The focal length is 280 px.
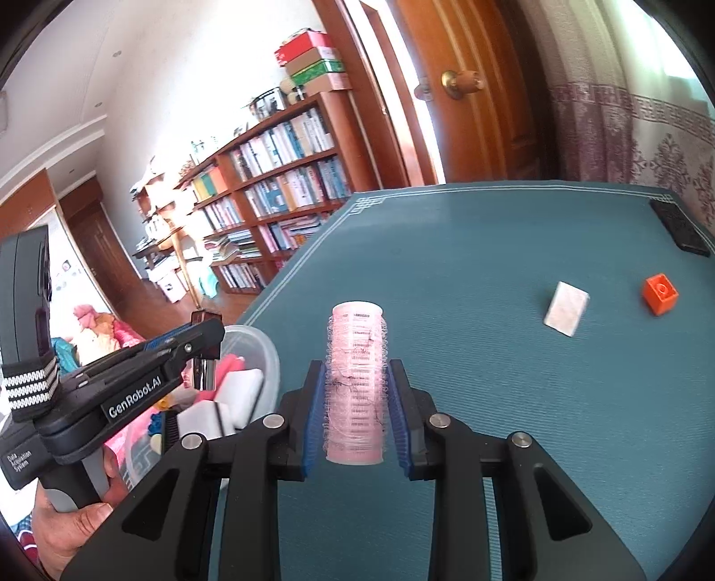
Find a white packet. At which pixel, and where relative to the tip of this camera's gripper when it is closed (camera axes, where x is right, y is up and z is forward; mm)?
[566,307], offset (183, 28, 55)

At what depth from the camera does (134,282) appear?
12.897 ft

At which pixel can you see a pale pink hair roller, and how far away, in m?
(356, 380), 0.106 m

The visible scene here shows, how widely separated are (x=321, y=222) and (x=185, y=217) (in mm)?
1399

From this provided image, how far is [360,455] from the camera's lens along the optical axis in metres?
0.09

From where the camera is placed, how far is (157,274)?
95.34 inches

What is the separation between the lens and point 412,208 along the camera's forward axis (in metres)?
0.47

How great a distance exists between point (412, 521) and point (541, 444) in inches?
3.82

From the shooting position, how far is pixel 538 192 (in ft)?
1.23

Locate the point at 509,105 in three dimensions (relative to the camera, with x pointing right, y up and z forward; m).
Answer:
(0.433, 0.536, 0.529)

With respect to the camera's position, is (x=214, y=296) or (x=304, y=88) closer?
(x=304, y=88)

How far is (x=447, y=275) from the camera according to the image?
0.30 m

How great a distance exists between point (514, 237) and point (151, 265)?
3.34 m

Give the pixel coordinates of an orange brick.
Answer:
(660,294)

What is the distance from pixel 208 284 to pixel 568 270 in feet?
8.67

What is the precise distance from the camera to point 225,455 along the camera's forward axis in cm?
6.5

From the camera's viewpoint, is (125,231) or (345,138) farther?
(125,231)

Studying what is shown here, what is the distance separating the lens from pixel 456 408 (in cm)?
17.8

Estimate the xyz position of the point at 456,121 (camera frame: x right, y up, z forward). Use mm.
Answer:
(222, 380, 471)
